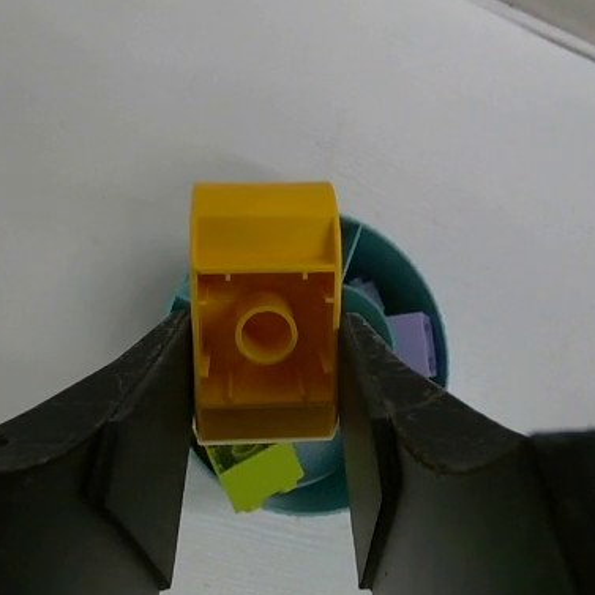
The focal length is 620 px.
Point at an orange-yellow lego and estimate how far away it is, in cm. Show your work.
Pixel: (264, 240)
Edges: (265, 183), (265, 441)
Size in pixels = 441 − 183 = 258 px
True size ≈ 5.9 cm
Depth = focal length × true size ÷ size in pixels = 620 × 5.9 ÷ 258 = 14.2 cm
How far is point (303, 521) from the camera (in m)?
0.38
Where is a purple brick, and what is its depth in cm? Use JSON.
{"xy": [412, 327], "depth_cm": 30.6}
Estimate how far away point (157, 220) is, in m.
0.39
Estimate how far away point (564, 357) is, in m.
0.46
